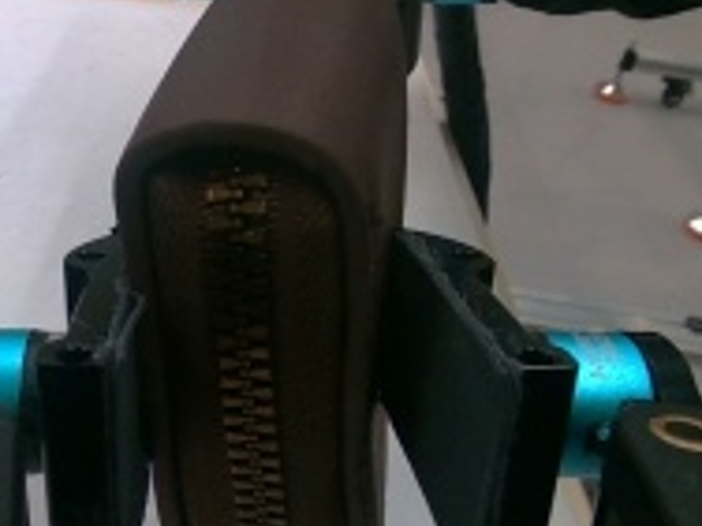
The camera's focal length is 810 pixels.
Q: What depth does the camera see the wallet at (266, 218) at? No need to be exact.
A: Approx. 8 cm
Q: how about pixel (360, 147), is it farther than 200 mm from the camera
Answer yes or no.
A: No
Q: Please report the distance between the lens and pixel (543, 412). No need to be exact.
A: Approx. 8 cm
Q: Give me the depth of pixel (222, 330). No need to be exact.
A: Approx. 9 cm
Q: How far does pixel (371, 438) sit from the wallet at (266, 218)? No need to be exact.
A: Approx. 3 cm
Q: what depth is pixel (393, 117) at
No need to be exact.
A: Approx. 11 cm
